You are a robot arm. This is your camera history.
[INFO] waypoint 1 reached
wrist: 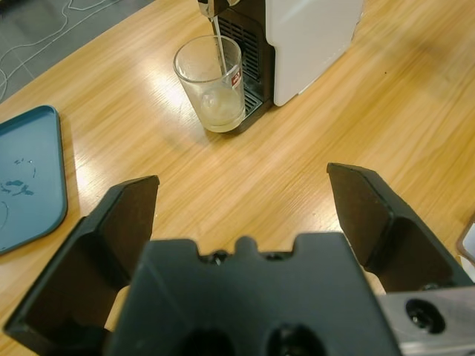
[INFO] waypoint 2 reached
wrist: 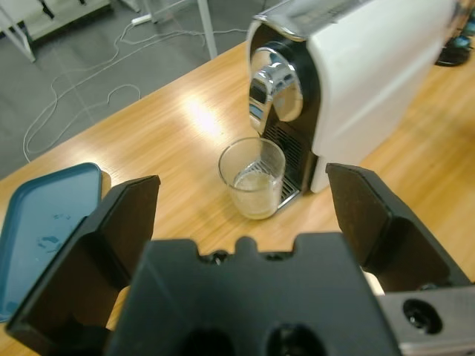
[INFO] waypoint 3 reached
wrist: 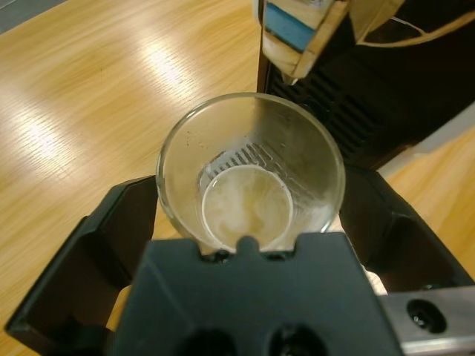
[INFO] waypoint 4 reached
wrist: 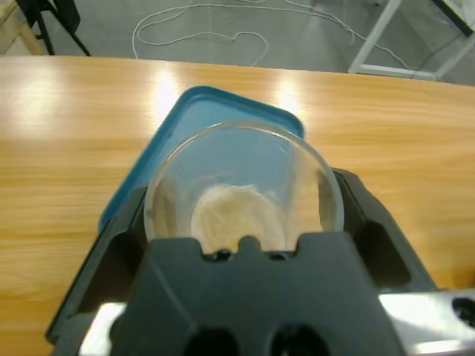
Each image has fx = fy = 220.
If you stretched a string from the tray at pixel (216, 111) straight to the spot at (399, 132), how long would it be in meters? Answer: Best guess: 0.27 metres.
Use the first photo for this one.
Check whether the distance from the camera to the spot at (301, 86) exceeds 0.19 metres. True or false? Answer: true
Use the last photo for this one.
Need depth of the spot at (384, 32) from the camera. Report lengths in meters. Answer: Approximately 1.95 metres.
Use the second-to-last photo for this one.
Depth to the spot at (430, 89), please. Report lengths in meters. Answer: I'd say 0.07 metres.
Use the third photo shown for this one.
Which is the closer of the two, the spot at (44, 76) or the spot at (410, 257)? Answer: It's the spot at (410, 257).
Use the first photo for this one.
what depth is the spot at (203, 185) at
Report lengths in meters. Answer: 0.30 metres or so.
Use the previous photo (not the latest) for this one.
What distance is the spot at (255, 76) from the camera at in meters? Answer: The spot at (255, 76) sits about 0.24 metres away.
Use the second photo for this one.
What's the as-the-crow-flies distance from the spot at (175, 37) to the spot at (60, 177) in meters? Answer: Estimated: 2.27 metres.
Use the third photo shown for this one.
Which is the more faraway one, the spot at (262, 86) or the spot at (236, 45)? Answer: The spot at (236, 45) is more distant.
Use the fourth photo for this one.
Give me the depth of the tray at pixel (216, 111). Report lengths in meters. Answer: Somewhere near 0.30 metres.
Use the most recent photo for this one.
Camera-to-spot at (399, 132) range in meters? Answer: Maybe 0.33 metres.
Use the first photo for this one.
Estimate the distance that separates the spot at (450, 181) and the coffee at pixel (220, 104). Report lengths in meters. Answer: approx 0.29 metres
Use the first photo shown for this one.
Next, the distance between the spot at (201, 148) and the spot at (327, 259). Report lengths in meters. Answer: Roughly 0.29 metres.
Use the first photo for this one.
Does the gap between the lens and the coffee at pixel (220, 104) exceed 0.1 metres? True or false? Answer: true
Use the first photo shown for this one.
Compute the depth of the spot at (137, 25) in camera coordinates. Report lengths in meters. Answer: Around 0.45 metres.
